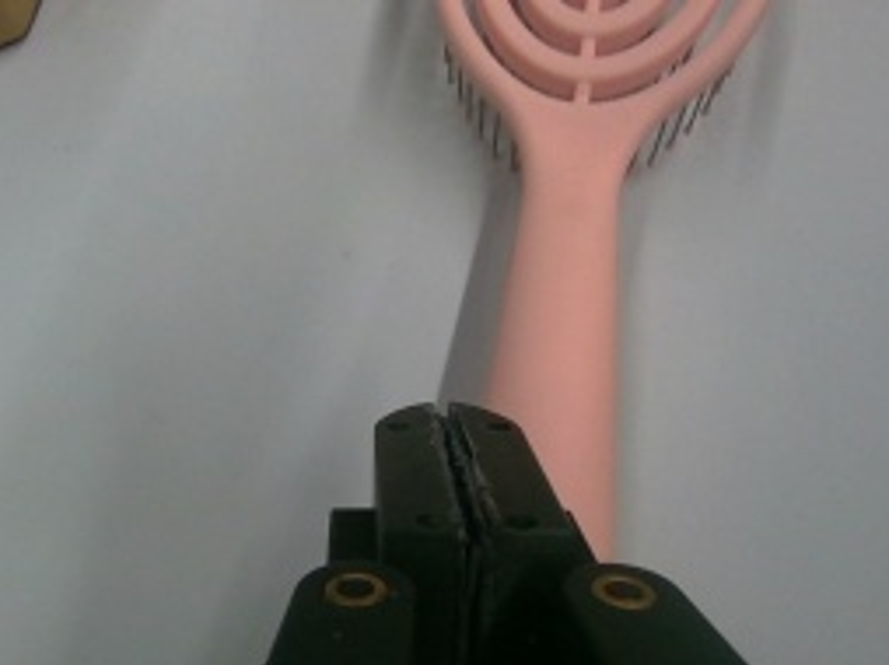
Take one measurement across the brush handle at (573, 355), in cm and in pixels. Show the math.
Actual size ≈ 2.4 cm
Edge pixels: (496, 354), (618, 357)
Size in pixels = √((618 - 496)² + (357 - 354)²) = 122 px
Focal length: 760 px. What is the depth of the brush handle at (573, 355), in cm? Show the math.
Distance from the camera = focal length × actual size / size in pixels = 760 × 2.4 / 122 = 15.0 cm
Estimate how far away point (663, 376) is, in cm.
16.9
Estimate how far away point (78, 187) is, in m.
0.194
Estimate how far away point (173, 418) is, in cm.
17.5
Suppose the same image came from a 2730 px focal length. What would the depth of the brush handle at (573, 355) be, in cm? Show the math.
Distance from the camera = focal length × actual size / size in pixels = 2730 × 2.4 / 122 = 53.7 cm
